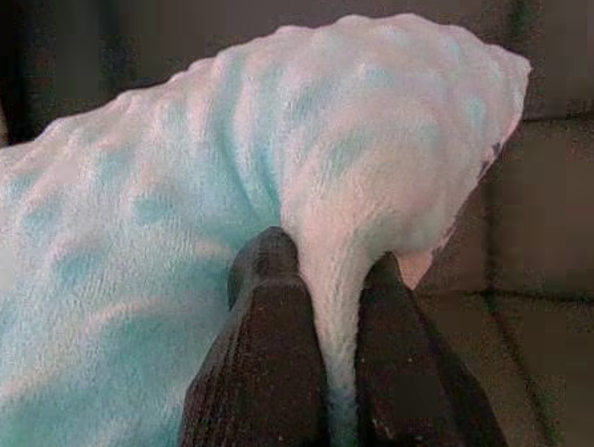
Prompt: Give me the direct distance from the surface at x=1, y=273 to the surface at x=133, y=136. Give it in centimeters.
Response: About 4.3 centimeters

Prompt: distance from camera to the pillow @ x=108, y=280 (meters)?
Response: About 0.096 meters

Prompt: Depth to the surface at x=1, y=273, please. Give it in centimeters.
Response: About 10.4 centimeters

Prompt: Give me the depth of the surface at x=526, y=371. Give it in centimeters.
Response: About 64.1 centimeters

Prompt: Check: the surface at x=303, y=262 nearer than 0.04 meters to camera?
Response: No

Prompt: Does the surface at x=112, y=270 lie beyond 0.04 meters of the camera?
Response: Yes

